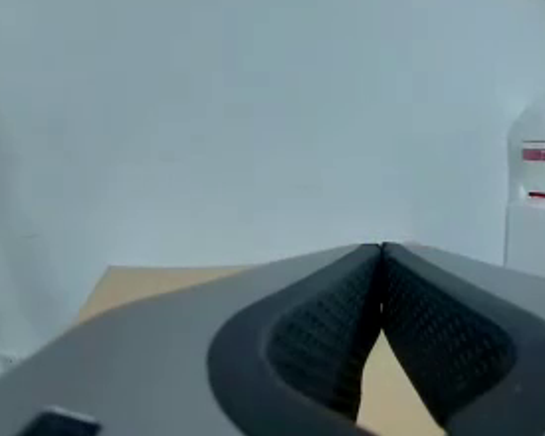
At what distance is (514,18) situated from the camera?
1.13 meters

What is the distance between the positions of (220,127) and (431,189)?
916 mm

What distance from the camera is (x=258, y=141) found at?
40.46 inches

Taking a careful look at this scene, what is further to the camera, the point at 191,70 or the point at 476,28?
the point at 476,28

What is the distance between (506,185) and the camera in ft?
4.42

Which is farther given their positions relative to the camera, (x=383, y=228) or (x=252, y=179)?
(x=383, y=228)

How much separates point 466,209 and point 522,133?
559 millimetres

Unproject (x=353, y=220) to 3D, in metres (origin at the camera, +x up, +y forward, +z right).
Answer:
(-0.021, 1.166, 0.305)

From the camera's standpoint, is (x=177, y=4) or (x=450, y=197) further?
(x=450, y=197)

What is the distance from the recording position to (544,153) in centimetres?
111.8

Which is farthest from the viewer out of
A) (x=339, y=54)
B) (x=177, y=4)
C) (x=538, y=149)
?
(x=538, y=149)

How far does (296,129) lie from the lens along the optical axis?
104.2cm

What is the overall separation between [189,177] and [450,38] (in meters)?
1.32

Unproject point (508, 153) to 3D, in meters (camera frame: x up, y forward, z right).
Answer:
(0.270, 1.308, 1.284)

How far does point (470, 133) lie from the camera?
3.996 feet

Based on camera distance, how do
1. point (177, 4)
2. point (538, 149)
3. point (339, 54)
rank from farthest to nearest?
point (538, 149), point (339, 54), point (177, 4)

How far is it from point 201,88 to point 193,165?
0.25 metres

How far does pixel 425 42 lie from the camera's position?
41.87 inches

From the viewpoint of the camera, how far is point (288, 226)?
111.4 cm

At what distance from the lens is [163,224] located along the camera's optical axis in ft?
3.38

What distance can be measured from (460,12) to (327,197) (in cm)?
118.9

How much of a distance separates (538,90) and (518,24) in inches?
18.53

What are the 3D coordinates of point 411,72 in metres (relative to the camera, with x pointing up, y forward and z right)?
(0.606, 1.080, 0.577)
